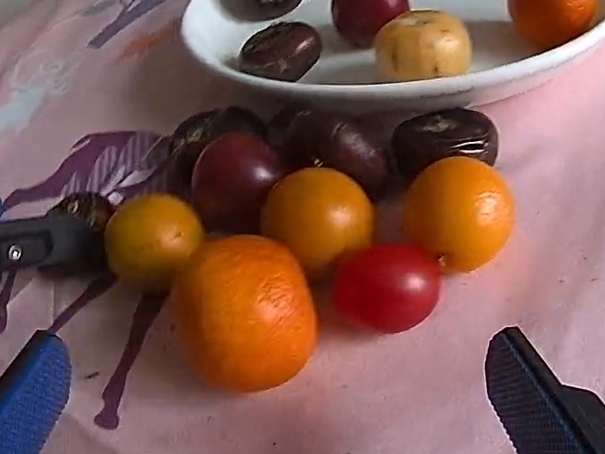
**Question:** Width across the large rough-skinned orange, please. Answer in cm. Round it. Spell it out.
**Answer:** Four centimetres.

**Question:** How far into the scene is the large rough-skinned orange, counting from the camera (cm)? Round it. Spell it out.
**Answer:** Fourteen centimetres.

